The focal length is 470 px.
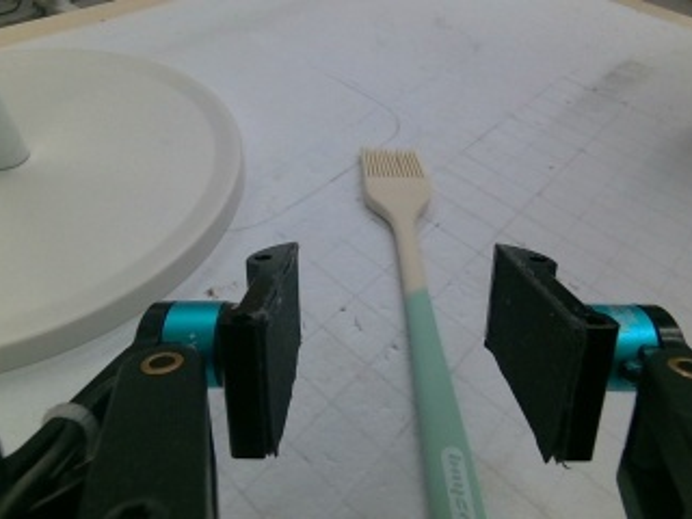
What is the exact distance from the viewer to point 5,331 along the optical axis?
0.154 meters

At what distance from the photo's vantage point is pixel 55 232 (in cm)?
18.5

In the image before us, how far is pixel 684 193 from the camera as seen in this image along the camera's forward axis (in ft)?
0.838

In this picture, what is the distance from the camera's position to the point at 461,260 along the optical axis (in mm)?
207

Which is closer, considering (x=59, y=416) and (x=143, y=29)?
(x=59, y=416)

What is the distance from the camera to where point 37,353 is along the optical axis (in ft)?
0.517

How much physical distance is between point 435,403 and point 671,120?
0.918ft

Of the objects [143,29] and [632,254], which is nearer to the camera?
[632,254]

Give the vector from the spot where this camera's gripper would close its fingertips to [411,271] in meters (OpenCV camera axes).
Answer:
(0.016, -0.001, 0.083)

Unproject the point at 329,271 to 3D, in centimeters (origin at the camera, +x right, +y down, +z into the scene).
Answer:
(-0.7, 0.5, 19.7)

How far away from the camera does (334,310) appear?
0.184 metres

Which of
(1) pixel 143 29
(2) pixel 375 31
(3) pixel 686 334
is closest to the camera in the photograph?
(3) pixel 686 334

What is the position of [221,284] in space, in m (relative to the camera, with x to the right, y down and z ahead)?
(-0.050, 0.010, 0.188)

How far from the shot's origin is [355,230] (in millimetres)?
215

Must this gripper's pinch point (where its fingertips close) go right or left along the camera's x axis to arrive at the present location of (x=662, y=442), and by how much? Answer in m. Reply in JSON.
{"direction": "right", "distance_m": 0.029}

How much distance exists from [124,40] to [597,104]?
322 mm

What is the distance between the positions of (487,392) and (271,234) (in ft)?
0.361

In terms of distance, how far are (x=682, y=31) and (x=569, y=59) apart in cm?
15.8

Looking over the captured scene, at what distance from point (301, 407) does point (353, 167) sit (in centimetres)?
13.2

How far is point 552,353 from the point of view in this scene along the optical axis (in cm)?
7.8

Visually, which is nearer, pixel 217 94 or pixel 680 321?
pixel 680 321

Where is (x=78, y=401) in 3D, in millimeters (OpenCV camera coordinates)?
(-38, 20, 67)

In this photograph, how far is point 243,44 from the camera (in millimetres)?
323

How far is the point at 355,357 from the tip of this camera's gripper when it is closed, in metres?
0.067

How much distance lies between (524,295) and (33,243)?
0.180 m

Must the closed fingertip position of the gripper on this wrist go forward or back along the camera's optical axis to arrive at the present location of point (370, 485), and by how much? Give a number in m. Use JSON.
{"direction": "forward", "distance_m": 0.031}

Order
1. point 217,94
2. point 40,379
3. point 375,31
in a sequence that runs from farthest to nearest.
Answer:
point 375,31 → point 217,94 → point 40,379
